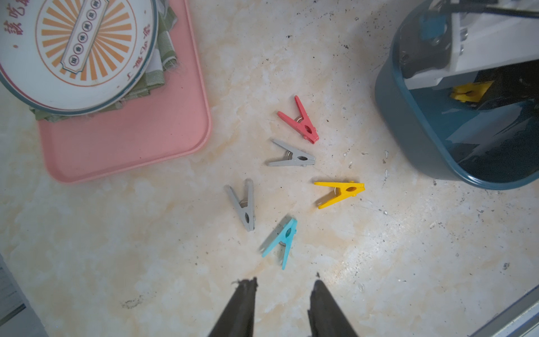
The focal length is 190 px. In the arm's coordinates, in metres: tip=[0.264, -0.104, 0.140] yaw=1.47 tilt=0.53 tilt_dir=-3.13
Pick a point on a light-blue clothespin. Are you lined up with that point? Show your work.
Light-blue clothespin: pixel (285, 236)
Where the gripper would land: (282, 231)
Error right in the image ≈ 0.004 m
Error up in the image ≈ -0.006 m
Image right, in the arm's axes = (cos(yaw), sin(yaw)) = (cos(1.47), sin(1.47)) = (0.101, 0.995)
Image up, in the arm's axes = (-sin(yaw), cos(yaw)) = (-0.995, 0.101)
Move = error right × image right + error up × image up = 0.004 × (0.101, 0.995) + (-0.006) × (-0.995, 0.101) = (0.006, 0.003) m
New position = tip + move = (0.264, -0.104) + (0.006, 0.003) = (0.270, -0.101) m
Distance to move = √(0.006² + 0.003²) = 0.007 m
Lined up (within 0.02 m)? 0.007 < 0.02, so yes
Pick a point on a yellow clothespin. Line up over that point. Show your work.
Yellow clothespin: pixel (347, 190)
Where the gripper would land: (282, 231)
Error right in the image ≈ 0.074 m
Error up in the image ≈ 0.043 m
Image right, in the arm's axes = (cos(yaw), sin(yaw)) = (cos(1.47), sin(1.47)) = (0.101, 0.995)
Image up, in the arm's axes = (-sin(yaw), cos(yaw)) = (-0.995, 0.101)
Move = error right × image right + error up × image up = 0.074 × (0.101, 0.995) + 0.043 × (-0.995, 0.101) = (-0.035, 0.078) m
New position = tip + move = (0.264, -0.104) + (-0.035, 0.078) = (0.229, -0.026) m
Distance to move = √((-0.035)² + 0.078²) = 0.085 m
Already lined up (within 0.02 m)? 0.085 ≥ 0.02, so no
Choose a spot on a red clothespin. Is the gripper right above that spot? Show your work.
Red clothespin: pixel (304, 127)
Where the gripper would land: (282, 231)
Error right in the image ≈ 0.026 m
Error up in the image ≈ 0.110 m
Image right, in the arm's axes = (cos(yaw), sin(yaw)) = (cos(1.47), sin(1.47)) = (0.101, 0.995)
Image up, in the arm's axes = (-sin(yaw), cos(yaw)) = (-0.995, 0.101)
Move = error right × image right + error up × image up = 0.026 × (0.101, 0.995) + 0.110 × (-0.995, 0.101) = (-0.107, 0.037) m
New position = tip + move = (0.264, -0.104) + (-0.107, 0.037) = (0.157, -0.067) m
Distance to move = √((-0.107)² + 0.037²) = 0.113 m
Lined up (within 0.02 m)? 0.113 ≥ 0.02, so no
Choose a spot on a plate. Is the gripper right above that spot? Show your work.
Plate: pixel (77, 47)
Where the gripper would land: (282, 231)
Error right in the image ≈ -0.245 m
Error up in the image ≈ 0.205 m
Image right, in the arm's axes = (cos(yaw), sin(yaw)) = (cos(1.47), sin(1.47)) = (0.101, 0.995)
Image up, in the arm's axes = (-sin(yaw), cos(yaw)) = (-0.995, 0.101)
Move = error right × image right + error up × image up = -0.245 × (0.101, 0.995) + 0.205 × (-0.995, 0.101) = (-0.229, -0.223) m
New position = tip + move = (0.264, -0.104) + (-0.229, -0.223) = (0.035, -0.327) m
Distance to move = √((-0.229)² + (-0.223)²) = 0.320 m
Lined up (within 0.02 m)? 0.320 ≥ 0.02, so no
